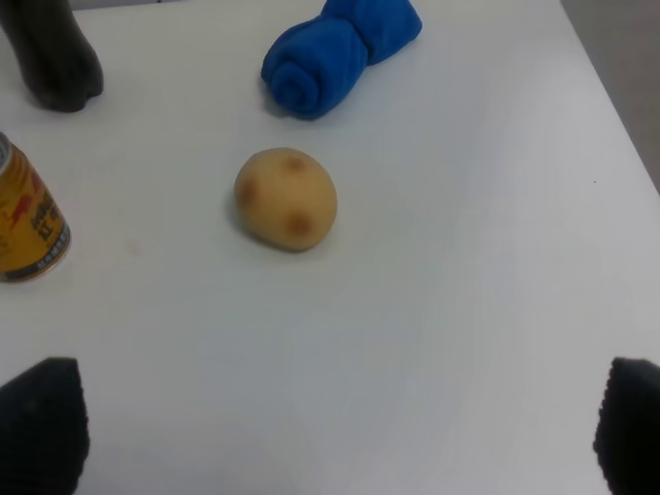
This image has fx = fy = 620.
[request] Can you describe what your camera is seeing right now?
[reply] I'm looking down at a white tabletop with a round tan item with brown patches, a bundled blue cloth, a gold can and a dark object spread across its upper and left parts. Two black gripper fingers show at the lower left and lower right edges.
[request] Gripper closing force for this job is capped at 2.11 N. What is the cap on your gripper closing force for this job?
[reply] My gripper closing force is capped at 2.11 N.
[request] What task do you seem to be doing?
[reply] Possibly picking up tabletop objects
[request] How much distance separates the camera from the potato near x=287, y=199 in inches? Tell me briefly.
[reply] 16.0 inches, roughly.
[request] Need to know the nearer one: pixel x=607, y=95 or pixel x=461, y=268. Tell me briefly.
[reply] It's pixel x=461, y=268.
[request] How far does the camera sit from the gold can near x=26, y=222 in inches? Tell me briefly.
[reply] 15.5 inches, roughly.
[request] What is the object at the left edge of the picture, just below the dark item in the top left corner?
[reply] A gold can
